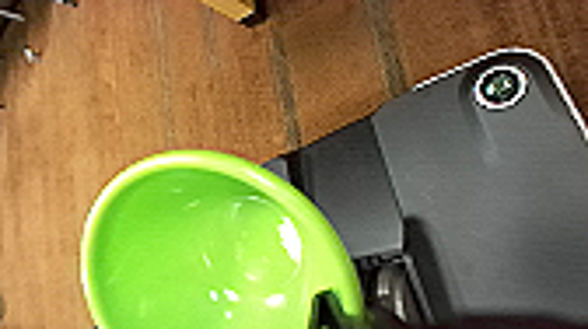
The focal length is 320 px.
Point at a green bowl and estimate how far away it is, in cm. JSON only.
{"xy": [211, 253], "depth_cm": 16.7}
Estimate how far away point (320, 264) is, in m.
0.139
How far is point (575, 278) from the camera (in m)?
0.368
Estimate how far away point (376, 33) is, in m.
0.806
